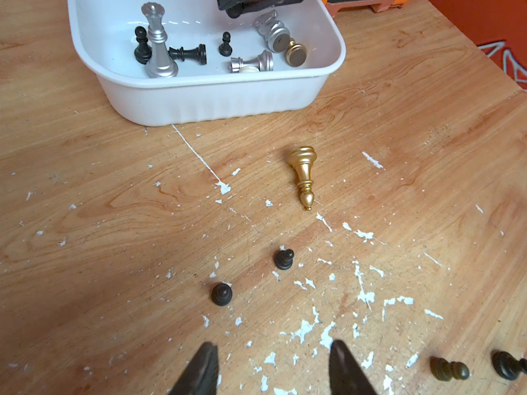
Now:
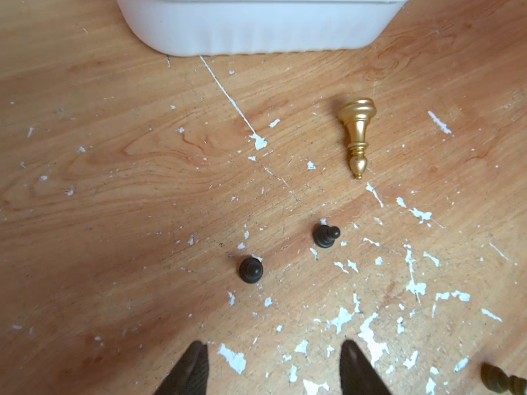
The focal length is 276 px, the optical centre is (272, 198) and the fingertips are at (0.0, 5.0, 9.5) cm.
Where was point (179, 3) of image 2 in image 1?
[153, 90]
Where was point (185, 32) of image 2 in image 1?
[159, 109]
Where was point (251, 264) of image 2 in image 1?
[221, 288]
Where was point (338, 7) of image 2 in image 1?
[277, 83]
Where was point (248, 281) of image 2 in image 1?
[220, 304]
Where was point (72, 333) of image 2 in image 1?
[63, 366]
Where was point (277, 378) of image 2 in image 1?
[250, 389]
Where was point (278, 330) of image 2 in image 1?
[248, 345]
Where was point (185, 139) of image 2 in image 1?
[162, 190]
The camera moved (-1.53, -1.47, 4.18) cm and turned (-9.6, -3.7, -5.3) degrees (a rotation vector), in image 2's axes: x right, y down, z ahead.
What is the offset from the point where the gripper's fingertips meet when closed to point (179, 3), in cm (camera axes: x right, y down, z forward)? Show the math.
Match in image 1: (153, 90)
Lens distortion: small, but non-square pixels can throw off triangulation
Estimated depth ~ 16.3 cm
Right of the camera ~ -5.5 cm
Down from the camera ~ -10.8 cm
Offset = (right, down, depth) - fingertips = (-5.5, -10.8, 16.3) - (0.0, 5.0, 9.5) = (-5.5, -15.8, 6.8) cm
Between the fingers? no
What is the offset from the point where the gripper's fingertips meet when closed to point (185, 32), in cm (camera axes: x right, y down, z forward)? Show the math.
Match in image 1: (159, 109)
Lens distortion: small, but non-square pixels can throw off triangulation
Estimated depth ~ 18.7 cm
Right of the camera ~ -5.9 cm
Down from the camera ~ -10.6 cm
Offset = (right, down, depth) - fingertips = (-5.9, -10.6, 18.7) - (0.0, 5.0, 9.5) = (-5.9, -15.6, 9.2) cm
Between the fingers? no
